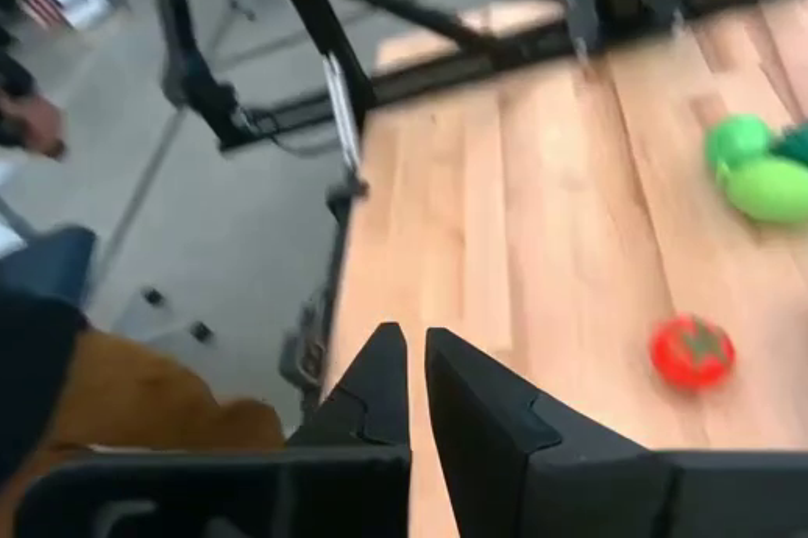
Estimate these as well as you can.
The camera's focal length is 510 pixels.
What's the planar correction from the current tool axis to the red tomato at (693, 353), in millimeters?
232 millimeters to the right and 134 millimeters down
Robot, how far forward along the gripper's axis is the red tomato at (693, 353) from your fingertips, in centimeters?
around 22.3 centimeters
